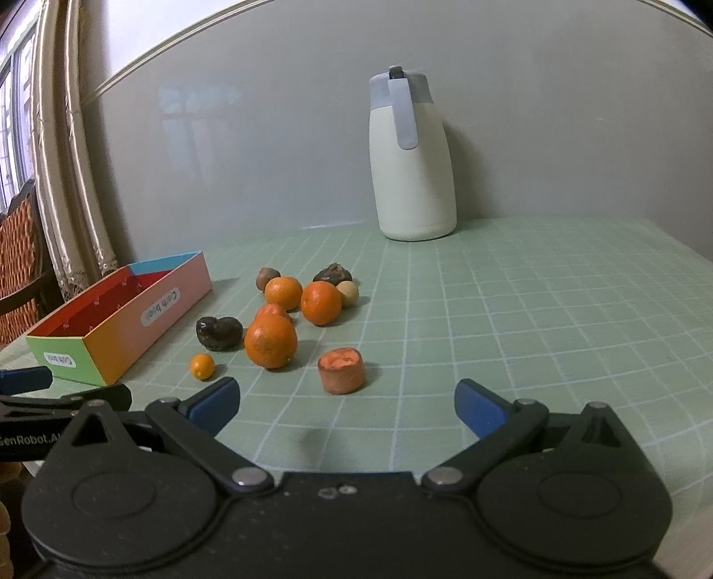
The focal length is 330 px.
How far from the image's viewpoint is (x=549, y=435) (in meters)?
0.075

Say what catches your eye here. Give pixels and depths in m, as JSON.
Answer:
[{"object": "big orange", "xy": [271, 342], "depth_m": 0.233}, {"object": "carrot stub", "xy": [342, 370], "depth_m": 0.205}]

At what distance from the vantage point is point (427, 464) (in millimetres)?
149

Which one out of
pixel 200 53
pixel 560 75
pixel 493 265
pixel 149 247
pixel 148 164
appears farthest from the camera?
pixel 149 247

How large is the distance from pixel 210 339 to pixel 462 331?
216mm

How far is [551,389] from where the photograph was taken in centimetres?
17.4

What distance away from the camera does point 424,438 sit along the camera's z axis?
166 mm

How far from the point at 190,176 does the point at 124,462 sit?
2.486 feet

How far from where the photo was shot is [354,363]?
20.8 cm

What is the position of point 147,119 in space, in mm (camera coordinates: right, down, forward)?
(-496, -454, 611)

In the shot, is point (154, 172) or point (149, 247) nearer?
point (154, 172)

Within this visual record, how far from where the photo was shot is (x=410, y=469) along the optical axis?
0.148 meters

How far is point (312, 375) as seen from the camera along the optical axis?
0.776 ft

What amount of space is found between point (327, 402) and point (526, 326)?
0.169 meters

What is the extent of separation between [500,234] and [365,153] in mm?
282

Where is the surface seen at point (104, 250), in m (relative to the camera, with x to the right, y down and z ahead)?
(-0.677, -0.147, 0.729)

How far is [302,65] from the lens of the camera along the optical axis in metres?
0.510

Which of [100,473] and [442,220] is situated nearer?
[100,473]
